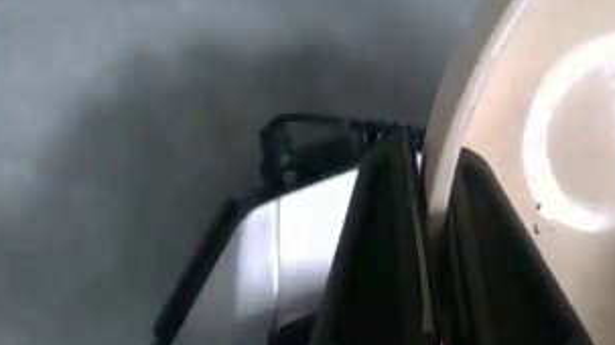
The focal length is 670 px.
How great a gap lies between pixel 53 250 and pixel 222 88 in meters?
0.235

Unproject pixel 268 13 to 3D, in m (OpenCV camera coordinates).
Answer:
(-0.039, -0.165, 0.702)

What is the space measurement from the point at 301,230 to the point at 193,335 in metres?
0.111

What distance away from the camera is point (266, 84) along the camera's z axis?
713mm

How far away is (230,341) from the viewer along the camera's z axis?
1.615 feet

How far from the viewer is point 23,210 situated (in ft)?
2.226

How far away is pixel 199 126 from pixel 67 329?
9.90 inches

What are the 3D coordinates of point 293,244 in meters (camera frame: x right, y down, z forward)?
(-0.010, 0.053, 0.487)

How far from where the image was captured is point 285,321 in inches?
19.35

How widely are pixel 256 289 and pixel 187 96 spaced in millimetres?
278

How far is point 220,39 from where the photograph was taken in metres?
0.694

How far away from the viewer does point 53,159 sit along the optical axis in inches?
26.65

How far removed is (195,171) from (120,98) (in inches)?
4.07

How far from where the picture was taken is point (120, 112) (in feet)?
2.244

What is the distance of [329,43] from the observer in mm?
722

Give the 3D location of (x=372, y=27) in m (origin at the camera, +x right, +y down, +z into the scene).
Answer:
(0.072, -0.160, 0.732)

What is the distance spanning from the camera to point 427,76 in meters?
0.749

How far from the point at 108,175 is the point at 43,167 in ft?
0.197
